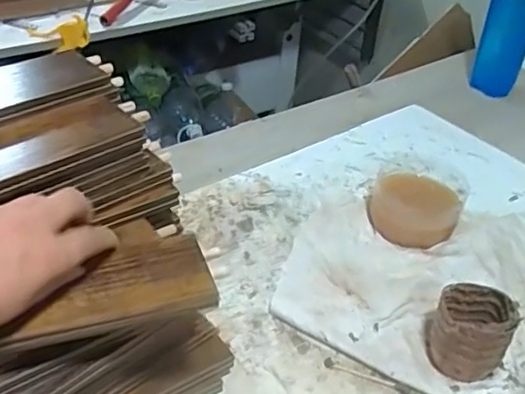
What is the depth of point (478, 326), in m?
0.528
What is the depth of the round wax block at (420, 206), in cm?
71.6
